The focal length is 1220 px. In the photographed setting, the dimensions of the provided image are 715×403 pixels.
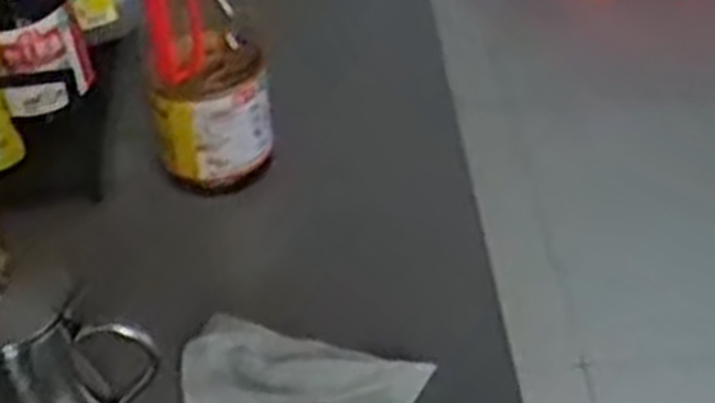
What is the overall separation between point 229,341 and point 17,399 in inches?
7.53

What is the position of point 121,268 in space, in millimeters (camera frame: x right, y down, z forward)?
(-238, 68, 1213)

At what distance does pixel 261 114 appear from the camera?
1112 mm

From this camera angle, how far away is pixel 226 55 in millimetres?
1087

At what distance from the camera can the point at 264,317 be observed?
1.275 meters

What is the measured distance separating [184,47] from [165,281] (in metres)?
0.273

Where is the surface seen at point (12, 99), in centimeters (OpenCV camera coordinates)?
(-34.1, -10.1, 118.5)

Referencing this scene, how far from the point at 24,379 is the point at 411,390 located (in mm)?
287

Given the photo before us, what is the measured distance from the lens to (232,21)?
1.082 metres

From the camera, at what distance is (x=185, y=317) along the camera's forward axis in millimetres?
1248

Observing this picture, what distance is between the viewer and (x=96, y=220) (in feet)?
3.902

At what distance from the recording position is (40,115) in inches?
47.47

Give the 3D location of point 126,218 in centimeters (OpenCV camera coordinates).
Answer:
(-23.1, 1.7, 120.1)

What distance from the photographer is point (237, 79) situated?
1.107 m

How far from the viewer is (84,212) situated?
1.182 m

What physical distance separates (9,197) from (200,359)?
0.360m

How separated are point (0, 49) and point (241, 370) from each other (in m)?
0.427
